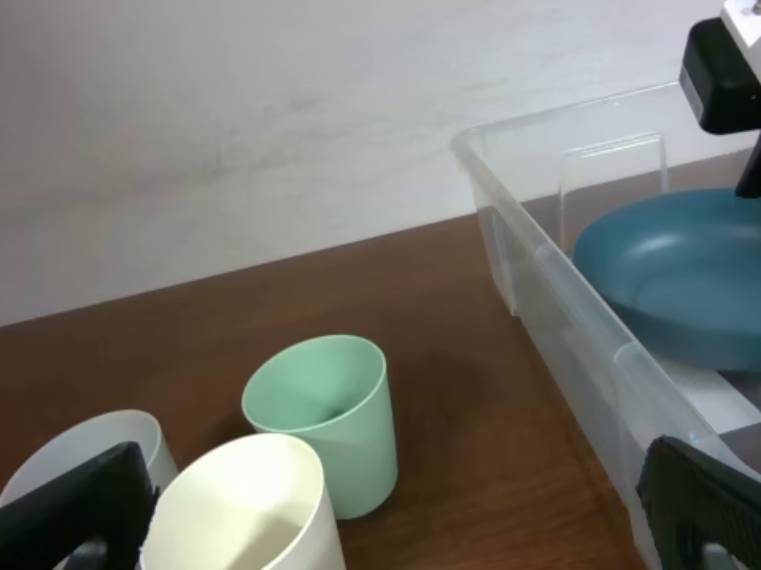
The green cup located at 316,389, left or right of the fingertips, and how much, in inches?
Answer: 2.0 inches left
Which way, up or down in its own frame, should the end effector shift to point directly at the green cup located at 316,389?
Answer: down
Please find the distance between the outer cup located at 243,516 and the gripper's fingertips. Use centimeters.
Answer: 19.5 centimeters
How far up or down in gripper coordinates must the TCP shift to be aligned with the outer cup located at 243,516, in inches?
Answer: 5.6 inches down
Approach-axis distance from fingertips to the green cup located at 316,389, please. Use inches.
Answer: 7.4 inches
